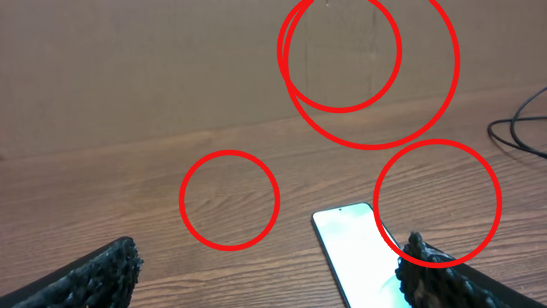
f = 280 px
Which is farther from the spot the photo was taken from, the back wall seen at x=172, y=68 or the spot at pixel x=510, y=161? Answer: the back wall seen at x=172, y=68
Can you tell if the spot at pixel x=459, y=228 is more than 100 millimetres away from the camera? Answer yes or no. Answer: yes
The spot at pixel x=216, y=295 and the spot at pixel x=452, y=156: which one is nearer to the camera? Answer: the spot at pixel x=216, y=295
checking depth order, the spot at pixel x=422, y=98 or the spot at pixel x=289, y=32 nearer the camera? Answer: the spot at pixel x=289, y=32
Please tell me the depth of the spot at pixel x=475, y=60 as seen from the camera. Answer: approximately 637 millimetres
